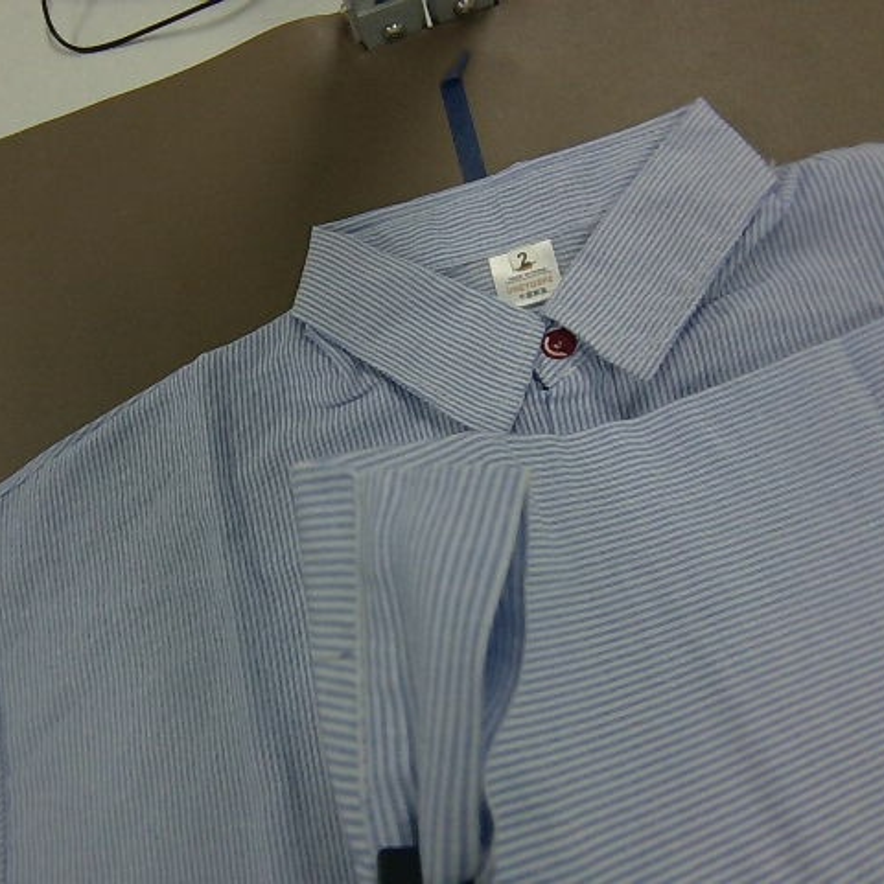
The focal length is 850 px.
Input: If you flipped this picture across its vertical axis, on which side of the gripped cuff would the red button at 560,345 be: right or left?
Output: left
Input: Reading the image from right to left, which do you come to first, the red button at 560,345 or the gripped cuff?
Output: the red button
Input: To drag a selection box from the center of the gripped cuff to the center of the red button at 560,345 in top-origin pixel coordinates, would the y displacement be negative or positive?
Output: negative
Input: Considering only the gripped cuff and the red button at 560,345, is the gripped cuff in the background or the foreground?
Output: the foreground
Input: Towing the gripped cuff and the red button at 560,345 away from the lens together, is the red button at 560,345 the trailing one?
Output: no
